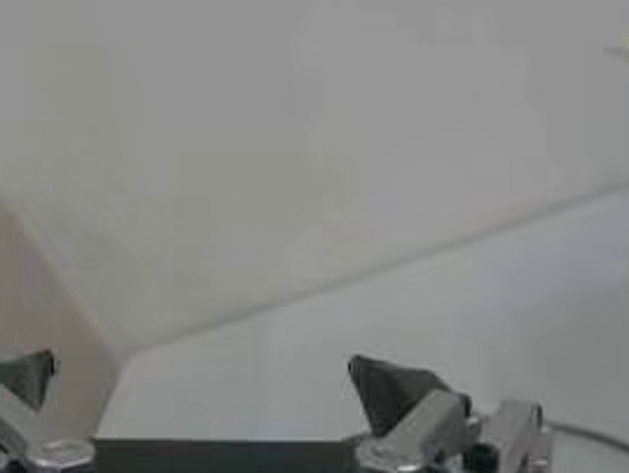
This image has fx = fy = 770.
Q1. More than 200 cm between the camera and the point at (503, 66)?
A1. No.

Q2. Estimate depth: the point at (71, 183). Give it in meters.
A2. 0.68 m.

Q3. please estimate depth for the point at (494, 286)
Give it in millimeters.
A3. 618 mm.

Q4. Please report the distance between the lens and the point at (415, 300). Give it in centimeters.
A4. 64 cm.

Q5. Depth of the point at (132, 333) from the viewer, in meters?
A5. 0.73 m.

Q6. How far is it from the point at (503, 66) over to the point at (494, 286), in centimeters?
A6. 18 cm.

